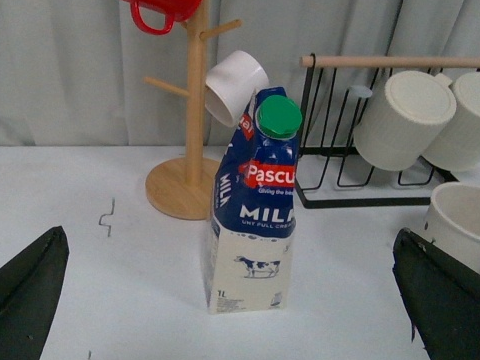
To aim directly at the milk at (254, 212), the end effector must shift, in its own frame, down.
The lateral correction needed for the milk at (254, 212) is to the right.
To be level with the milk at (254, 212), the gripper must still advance 146 mm.
